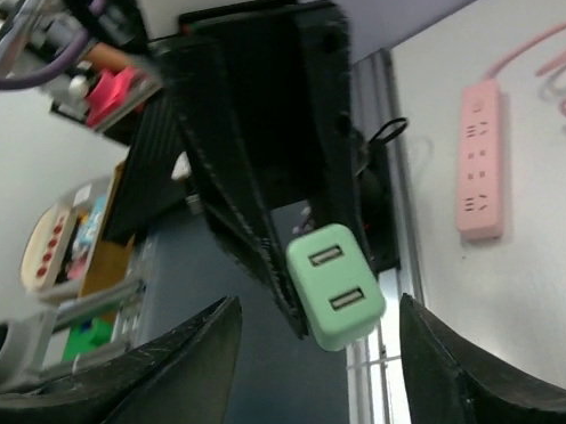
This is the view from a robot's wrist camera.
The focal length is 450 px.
<question>Suppose a hand passes sideways just in front of the lens, blocking the teal plug earlier than the pink power strip. From which side, right or left, did it enter?</question>
<answer>Left</answer>
<question>If crop_x is updated from the pink power strip's center x to the teal plug's center x, does the crop move toward the right or left?</question>
<answer>Left</answer>
<question>For the teal plug and the pink power strip to be equally far from the camera by moving only the pink power strip, should the pink power strip go away from the camera or toward the camera?</question>
<answer>Toward the camera</answer>
<question>With a depth crop keeping only points closer than some threshold, which of the pink power strip or the teal plug could be kept while the other is removed?</question>
<answer>The teal plug</answer>
<question>Which of the pink power strip or the teal plug sits with a smaller gap to the image's upper border?</question>
<answer>The pink power strip</answer>
<question>If a horizontal line swept up the image from its bottom edge, which would it touch first, the pink power strip or the teal plug?</question>
<answer>The teal plug</answer>
